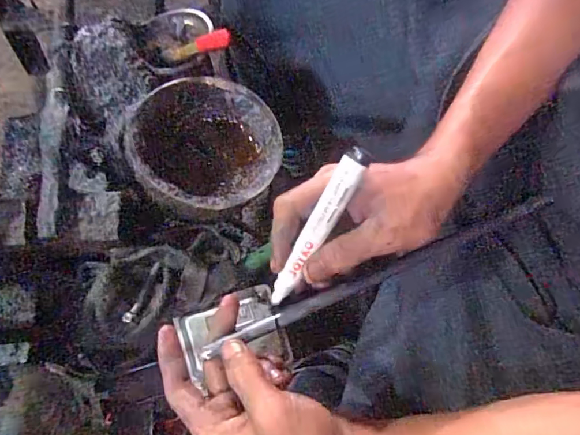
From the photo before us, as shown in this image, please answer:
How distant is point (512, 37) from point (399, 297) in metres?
0.219

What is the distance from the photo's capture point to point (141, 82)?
1.246 feet

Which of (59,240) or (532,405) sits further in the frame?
(59,240)

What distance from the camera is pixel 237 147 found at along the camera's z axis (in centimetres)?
40.9

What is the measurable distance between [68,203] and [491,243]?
1.094 feet

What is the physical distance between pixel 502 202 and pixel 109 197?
1.032 ft

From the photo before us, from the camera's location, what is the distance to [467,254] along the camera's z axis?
369 millimetres

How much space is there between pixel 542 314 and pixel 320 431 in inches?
7.54

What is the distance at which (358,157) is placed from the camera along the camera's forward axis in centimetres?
27.5

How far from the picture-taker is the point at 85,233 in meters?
0.335

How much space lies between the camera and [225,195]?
1.245 ft

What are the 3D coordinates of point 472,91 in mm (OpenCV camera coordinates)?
(131, -90, 324)

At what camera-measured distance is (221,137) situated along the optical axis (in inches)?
16.08

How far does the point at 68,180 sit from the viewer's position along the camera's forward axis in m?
0.337

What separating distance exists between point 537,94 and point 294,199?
0.204m

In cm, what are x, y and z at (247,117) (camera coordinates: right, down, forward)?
(-3.9, -9.1, 41.0)

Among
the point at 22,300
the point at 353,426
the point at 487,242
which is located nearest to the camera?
the point at 353,426

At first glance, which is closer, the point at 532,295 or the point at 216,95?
the point at 532,295

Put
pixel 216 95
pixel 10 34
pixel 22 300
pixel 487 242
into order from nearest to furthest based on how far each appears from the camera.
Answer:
pixel 22 300 → pixel 487 242 → pixel 216 95 → pixel 10 34

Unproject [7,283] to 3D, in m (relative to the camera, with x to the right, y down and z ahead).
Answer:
(-0.208, 0.049, 0.321)

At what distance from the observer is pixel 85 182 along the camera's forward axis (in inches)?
13.46

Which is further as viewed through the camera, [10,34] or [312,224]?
[10,34]

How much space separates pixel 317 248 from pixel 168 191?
136 mm
